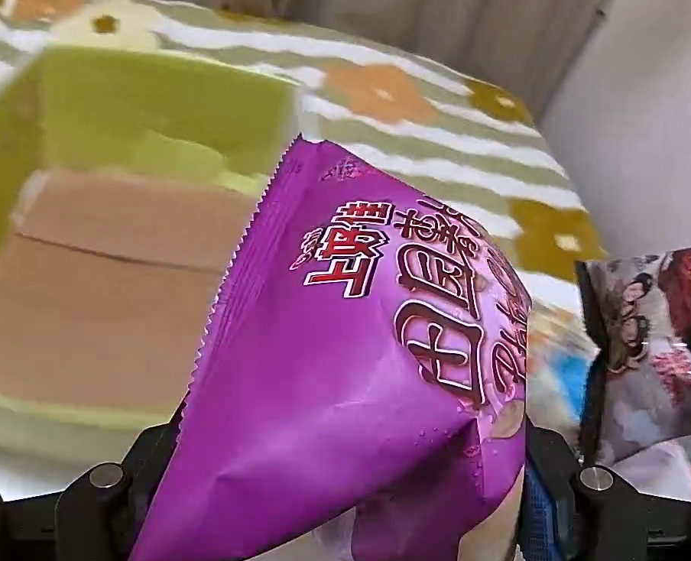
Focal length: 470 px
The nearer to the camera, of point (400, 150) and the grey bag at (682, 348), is the grey bag at (682, 348).
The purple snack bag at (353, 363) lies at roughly 0.071 m from the camera.
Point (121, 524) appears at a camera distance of 0.066 m.
